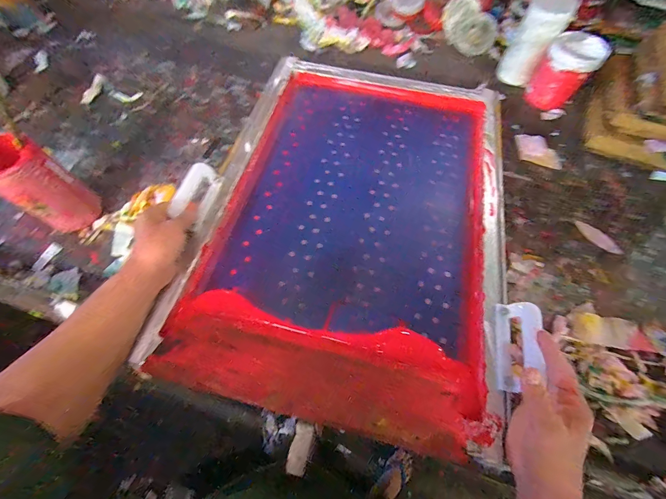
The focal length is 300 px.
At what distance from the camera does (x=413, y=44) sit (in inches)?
34.34

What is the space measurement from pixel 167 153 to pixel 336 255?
0.485 m

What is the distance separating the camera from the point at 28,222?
60.1cm

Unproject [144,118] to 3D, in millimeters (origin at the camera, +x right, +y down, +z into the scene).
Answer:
(-473, -329, 742)

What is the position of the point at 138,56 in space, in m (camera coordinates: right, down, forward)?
(-0.546, -0.542, 0.828)

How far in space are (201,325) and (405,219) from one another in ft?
1.286

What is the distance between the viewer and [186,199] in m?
0.503

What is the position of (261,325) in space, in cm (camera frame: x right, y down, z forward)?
(-10.8, 11.4, 44.5)

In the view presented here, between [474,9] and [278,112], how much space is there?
2.388ft

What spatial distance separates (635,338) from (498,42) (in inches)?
33.28

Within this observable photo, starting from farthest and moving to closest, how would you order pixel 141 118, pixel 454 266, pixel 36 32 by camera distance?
pixel 36 32 > pixel 141 118 > pixel 454 266

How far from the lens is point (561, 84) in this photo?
0.724 metres

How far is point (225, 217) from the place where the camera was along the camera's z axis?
533mm

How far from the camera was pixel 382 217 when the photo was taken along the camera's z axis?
1.848 ft

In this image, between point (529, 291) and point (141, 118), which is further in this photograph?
point (141, 118)

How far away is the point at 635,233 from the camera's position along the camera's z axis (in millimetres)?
623

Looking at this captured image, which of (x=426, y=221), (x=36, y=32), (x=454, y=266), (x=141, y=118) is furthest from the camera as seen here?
(x=36, y=32)

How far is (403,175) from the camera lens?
609mm

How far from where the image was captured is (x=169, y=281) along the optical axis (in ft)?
1.461

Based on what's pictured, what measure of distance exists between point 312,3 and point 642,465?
1.321m

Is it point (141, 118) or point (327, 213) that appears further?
point (141, 118)

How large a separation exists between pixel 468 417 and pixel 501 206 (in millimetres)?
372

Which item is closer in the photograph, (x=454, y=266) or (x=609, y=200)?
(x=454, y=266)
